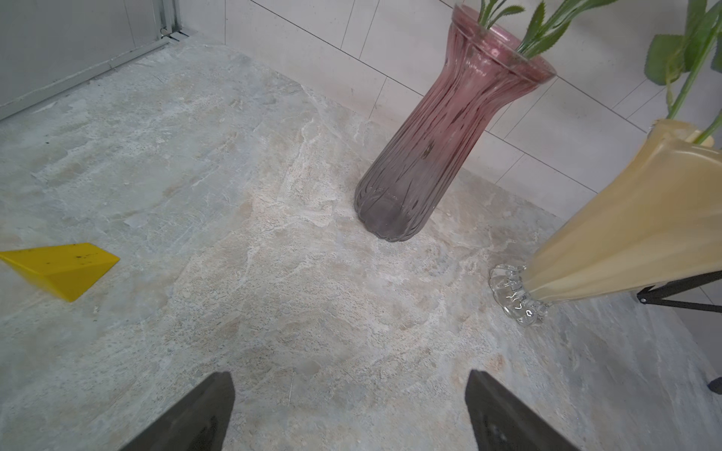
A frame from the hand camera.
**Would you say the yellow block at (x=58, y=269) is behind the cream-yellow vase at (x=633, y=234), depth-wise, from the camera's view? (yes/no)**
No

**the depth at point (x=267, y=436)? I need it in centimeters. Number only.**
18.2

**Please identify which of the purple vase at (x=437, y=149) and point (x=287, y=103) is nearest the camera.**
purple vase at (x=437, y=149)

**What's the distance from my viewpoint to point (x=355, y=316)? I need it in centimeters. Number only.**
25.9

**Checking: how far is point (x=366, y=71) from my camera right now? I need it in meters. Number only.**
0.490

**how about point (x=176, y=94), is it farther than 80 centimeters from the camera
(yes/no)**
No

